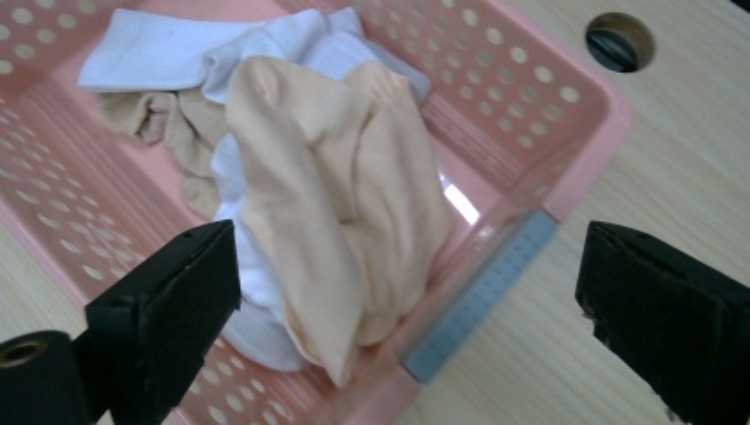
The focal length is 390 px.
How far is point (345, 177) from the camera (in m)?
0.196
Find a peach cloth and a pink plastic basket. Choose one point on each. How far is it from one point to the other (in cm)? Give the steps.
Peach cloth: at (347, 215), depth: about 19.8 cm
Pink plastic basket: at (528, 115), depth: about 20.4 cm
Offset in the image plane: about 10.9 cm
Depth offset = 20.4 - 19.8 = 0.6 cm
Straight-line distance = sqrt(offset in the image plane^2 + depth offset^2) = sqrt(10.9^2 + 0.6^2) = 10.9 cm
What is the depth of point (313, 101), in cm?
19.4
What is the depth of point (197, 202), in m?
0.219
